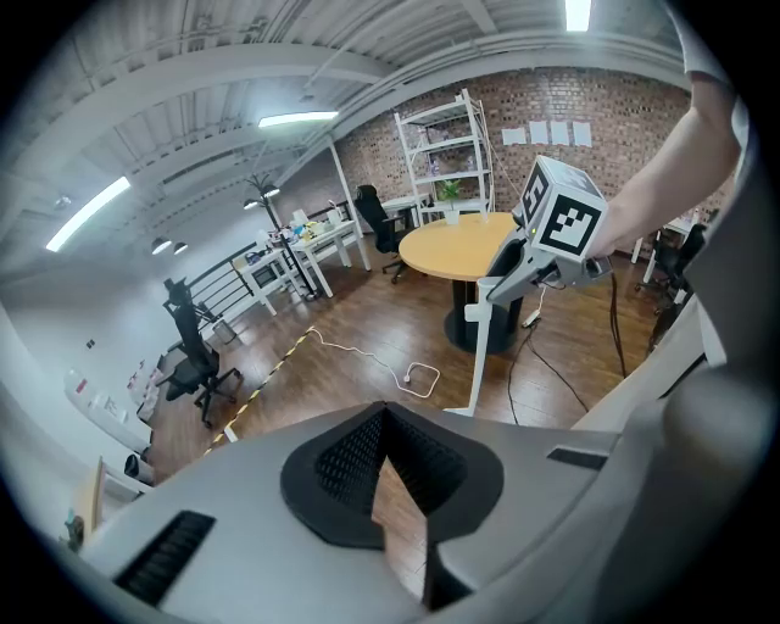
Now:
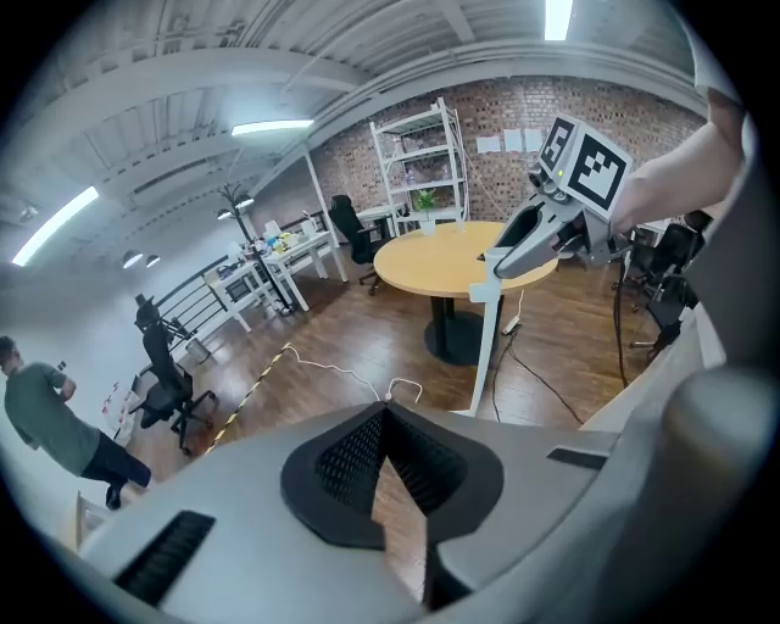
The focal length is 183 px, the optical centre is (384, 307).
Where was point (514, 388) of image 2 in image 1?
[531, 380]
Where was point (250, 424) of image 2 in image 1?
[272, 400]
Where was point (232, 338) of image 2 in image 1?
[258, 320]
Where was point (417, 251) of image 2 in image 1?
[440, 241]
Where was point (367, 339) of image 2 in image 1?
[388, 325]
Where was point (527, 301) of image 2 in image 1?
[548, 296]
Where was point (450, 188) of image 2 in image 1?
[475, 179]
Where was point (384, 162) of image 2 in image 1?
[409, 153]
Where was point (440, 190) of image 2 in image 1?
[465, 181]
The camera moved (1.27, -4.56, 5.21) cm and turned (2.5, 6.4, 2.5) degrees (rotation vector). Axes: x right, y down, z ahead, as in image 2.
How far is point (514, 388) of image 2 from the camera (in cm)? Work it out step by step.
Same point in image 1: (531, 380)
Lens distortion: too large to triangulate
Depth by eye ≈ 92.5 cm
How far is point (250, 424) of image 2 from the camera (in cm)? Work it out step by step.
Same point in image 1: (272, 400)
Lens distortion: too large to triangulate
Depth by eye ≈ 106.6 cm
